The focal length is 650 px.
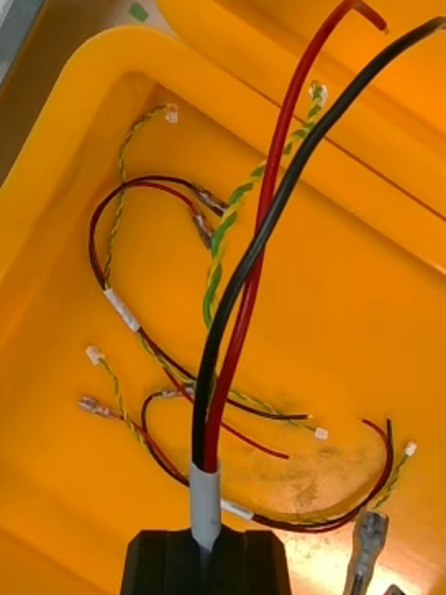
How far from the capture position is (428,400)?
307mm

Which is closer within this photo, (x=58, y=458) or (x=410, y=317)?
(x=410, y=317)

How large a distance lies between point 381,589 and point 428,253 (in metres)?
0.22

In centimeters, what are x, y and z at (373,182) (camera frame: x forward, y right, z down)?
(20.8, 4.8, -3.7)

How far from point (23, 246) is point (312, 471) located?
18.4 cm

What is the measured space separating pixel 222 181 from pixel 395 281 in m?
0.09

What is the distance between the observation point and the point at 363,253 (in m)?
0.28

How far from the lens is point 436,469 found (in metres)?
0.32

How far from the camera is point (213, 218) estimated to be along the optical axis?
28.3 cm

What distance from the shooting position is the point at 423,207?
0.21m

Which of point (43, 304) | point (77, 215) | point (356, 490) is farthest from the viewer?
point (356, 490)

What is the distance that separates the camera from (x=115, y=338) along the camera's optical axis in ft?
1.03

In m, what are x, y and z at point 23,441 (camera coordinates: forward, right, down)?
(0.345, -0.105, 0.075)

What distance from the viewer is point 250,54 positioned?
0.20 m

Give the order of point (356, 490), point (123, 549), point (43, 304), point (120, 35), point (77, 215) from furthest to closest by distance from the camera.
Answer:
point (123, 549) → point (356, 490) → point (43, 304) → point (77, 215) → point (120, 35)

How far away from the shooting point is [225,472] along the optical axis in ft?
1.10

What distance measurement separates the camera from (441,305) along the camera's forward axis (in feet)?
0.95

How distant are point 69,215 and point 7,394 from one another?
11.1cm

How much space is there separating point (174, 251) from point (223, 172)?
0.04 m

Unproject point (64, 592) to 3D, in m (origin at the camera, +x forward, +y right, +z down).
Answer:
(0.368, -0.087, 0.161)

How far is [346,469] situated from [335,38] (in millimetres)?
203

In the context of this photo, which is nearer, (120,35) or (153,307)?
(120,35)

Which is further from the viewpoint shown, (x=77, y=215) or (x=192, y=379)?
(x=192, y=379)
